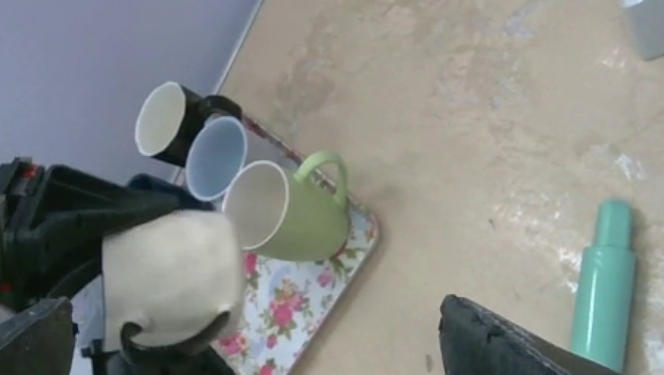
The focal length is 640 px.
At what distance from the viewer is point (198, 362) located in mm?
647

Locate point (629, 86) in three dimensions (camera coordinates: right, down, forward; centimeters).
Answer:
(21.3, -7.2, 49.3)

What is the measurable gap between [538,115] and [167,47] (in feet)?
1.579

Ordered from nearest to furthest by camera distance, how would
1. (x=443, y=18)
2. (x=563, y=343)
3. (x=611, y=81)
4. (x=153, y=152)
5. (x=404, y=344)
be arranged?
(x=563, y=343)
(x=611, y=81)
(x=404, y=344)
(x=443, y=18)
(x=153, y=152)

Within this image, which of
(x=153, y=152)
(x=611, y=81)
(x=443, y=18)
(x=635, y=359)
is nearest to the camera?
(x=635, y=359)

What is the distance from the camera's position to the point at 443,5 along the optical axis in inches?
24.49

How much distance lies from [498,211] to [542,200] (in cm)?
3.6

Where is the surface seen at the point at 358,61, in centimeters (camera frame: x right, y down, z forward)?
(2.5, -12.9, 67.3)

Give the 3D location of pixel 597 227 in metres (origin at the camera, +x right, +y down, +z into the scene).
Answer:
(0.179, 0.028, 0.458)

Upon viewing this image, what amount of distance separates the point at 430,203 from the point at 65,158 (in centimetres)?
47.2

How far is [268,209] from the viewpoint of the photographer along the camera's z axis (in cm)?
58.0

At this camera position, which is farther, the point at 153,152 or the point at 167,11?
the point at 167,11

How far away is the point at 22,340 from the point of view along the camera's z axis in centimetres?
10.9

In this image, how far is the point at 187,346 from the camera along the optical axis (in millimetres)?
363

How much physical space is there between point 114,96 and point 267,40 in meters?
0.205

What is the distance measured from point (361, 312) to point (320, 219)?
9.4 cm

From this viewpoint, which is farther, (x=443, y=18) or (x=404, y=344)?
(x=443, y=18)

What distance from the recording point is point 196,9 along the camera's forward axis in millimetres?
817

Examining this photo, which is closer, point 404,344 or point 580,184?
point 580,184

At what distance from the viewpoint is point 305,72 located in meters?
0.719

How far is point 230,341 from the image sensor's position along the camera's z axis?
2.207ft

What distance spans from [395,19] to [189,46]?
30.3 centimetres

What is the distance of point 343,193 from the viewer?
60.7cm
